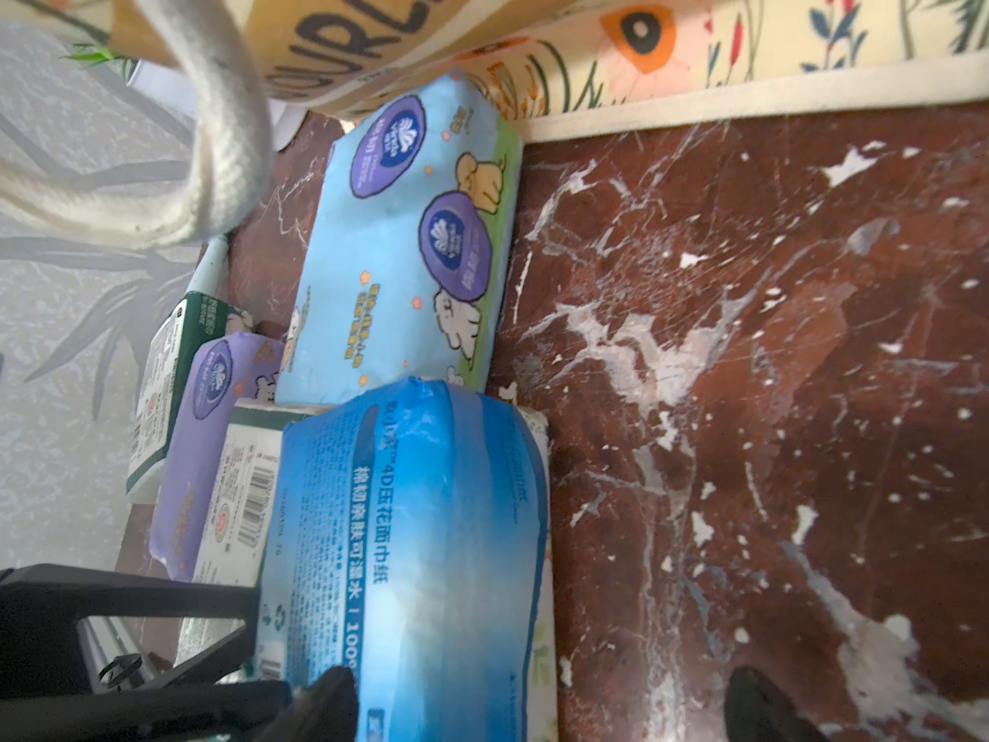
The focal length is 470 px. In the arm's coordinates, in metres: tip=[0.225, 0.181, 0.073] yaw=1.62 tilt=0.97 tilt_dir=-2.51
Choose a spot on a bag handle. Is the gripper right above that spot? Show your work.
Bag handle: pixel (119, 221)
Where the gripper would land: (672, 649)
Gap right in the picture ≈ -0.090 m
Gap up in the picture ≈ 0.105 m
Picture right, in the arm's axes = (cos(yaw), sin(yaw)) = (cos(1.62), sin(1.62)) = (-0.049, 0.999)
Picture up, in the arm's axes = (-sin(yaw), cos(yaw)) = (-0.999, -0.049)
Move = gap right * picture right + gap up * picture up = -0.090 * (-0.049, 0.999) + 0.105 * (-0.999, -0.049) = (-0.100, -0.095) m
New position = tip + move = (0.225, 0.181) + (-0.100, -0.095) = (0.125, 0.086) m
Length of the move = sqrt((-0.100)^2 + (-0.095)^2) = 0.138 m
Lined up (within 0.02 m)? 0.138 >= 0.02, so no
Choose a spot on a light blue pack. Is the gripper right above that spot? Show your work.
Light blue pack: pixel (396, 310)
Where the gripper would land: (672, 649)
Gap right in the picture ≈ -0.075 m
Gap up in the picture ≈ 0.108 m
Picture right, in the arm's axes = (cos(yaw), sin(yaw)) = (cos(1.62), sin(1.62)) = (-0.049, 0.999)
Picture up, in the arm's axes = (-sin(yaw), cos(yaw)) = (-0.999, -0.049)
Move = gap right * picture right + gap up * picture up = -0.075 * (-0.049, 0.999) + 0.108 * (-0.999, -0.049) = (-0.104, -0.080) m
New position = tip + move = (0.225, 0.181) + (-0.104, -0.080) = (0.121, 0.101) m
Length of the move = sqrt((-0.104)^2 + (-0.080)^2) = 0.131 m
Lined up (within 0.02 m)? 0.131 >= 0.02, so no
